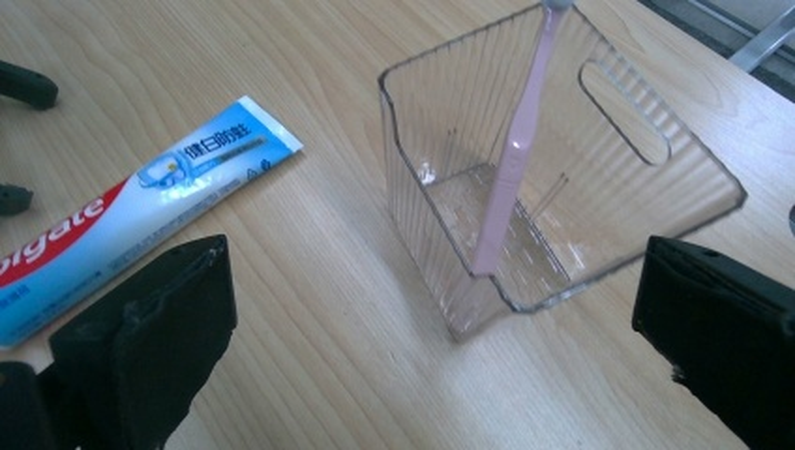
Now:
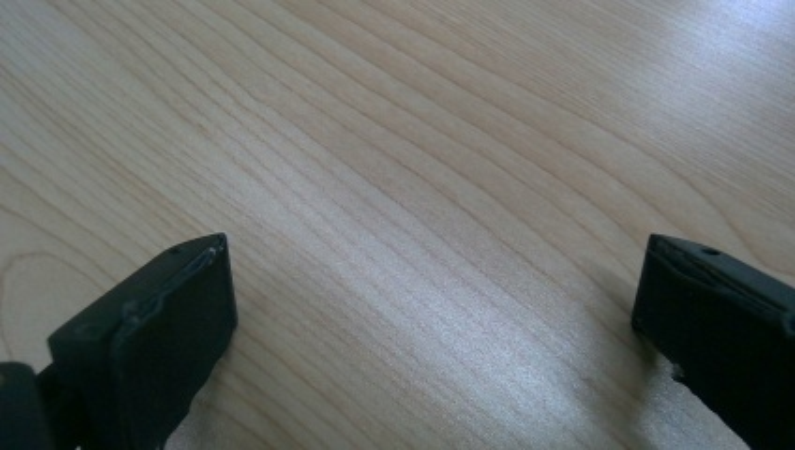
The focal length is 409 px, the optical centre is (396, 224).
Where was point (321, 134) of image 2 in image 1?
out of view
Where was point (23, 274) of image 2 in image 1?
out of view
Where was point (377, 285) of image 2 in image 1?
out of view
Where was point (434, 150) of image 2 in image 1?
out of view
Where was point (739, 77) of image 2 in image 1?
out of view
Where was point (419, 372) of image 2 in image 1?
out of view
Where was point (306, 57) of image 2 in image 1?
out of view
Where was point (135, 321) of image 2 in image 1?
on the gripper
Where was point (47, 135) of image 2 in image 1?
out of view
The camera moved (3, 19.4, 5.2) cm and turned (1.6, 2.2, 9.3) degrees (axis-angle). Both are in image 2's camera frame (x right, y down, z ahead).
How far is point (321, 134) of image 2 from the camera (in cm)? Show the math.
In image 1: out of view, so can't triangulate
Estimated depth ≈ 12.2 cm
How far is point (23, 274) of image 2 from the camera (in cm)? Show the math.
In image 1: out of view, so can't triangulate
Estimated depth ≈ 10.4 cm
